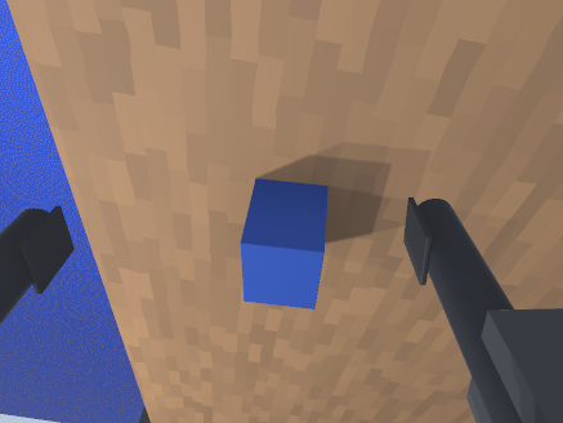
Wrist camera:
Prompt: Estimate, in the real 3D scene, the distance from the point at (416, 343) to the block @ (284, 243). [millimeters] Format: JSON
Response: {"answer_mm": 269}

Prompt: Estimate, in the real 3D scene, the distance from the point at (312, 13) to the point at (267, 377). [millimeters] Format: JSON
Response: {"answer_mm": 485}

Prompt: Estimate, in the real 3D scene, the distance from the point at (552, 217) to the point at (72, 165). [millimeters] Format: JSON
Response: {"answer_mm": 348}

